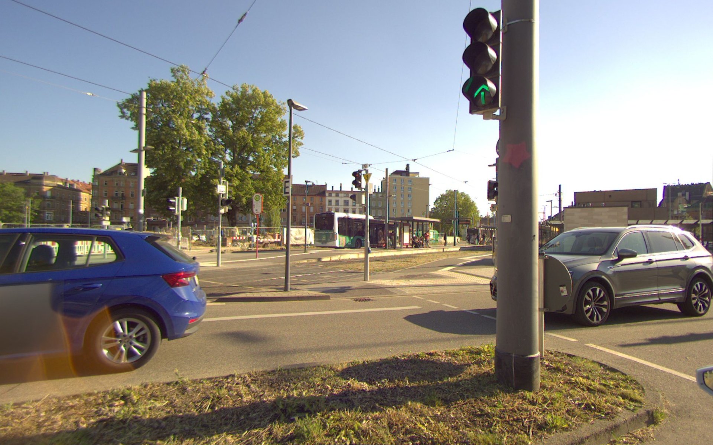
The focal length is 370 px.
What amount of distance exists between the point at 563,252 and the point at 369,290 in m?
4.70

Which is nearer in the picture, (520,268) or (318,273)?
(520,268)

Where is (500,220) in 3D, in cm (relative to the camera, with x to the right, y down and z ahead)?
(124, -4, 322)

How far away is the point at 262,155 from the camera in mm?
45214

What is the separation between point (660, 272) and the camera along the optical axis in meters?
6.65

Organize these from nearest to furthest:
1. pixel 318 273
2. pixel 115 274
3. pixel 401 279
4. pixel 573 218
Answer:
pixel 115 274 → pixel 401 279 → pixel 318 273 → pixel 573 218

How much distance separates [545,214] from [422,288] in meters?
28.7

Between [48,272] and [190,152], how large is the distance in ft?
137

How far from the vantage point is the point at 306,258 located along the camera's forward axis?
2004 cm

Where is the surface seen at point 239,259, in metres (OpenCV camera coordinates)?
(-5.99, 1.67, 18.33)

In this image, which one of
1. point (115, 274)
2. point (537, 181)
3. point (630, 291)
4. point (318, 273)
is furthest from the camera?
point (318, 273)

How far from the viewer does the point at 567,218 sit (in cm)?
1908

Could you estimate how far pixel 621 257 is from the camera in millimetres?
6329

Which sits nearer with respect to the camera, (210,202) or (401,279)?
(401,279)

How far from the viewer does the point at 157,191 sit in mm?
42832

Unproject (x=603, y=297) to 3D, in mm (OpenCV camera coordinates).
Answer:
(4103, 1169, 6139)

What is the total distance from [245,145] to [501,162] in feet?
177

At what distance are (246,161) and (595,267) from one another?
143 feet

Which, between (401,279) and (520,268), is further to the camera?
(401,279)

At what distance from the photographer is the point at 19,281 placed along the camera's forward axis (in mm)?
3408

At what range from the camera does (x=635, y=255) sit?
20.7 ft

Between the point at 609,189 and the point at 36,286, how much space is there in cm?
5911

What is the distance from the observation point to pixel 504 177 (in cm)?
320
